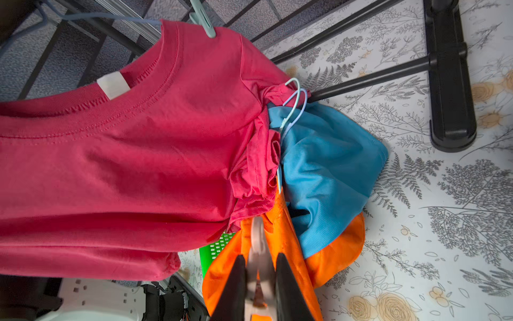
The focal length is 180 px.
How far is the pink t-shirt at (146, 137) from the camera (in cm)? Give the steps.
Physical span ≈ 30.4 cm
Opposite edges: (145, 279), (148, 50)
Span in pixels = √((148 - 145)² + (279 - 50)²) = 229 px
Distance from the camera = focal length · physical span / span in pixels = 180 · 30.4 / 229 = 23.9 cm
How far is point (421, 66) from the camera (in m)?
0.264
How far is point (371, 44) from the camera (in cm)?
35.8
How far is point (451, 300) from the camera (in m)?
0.201
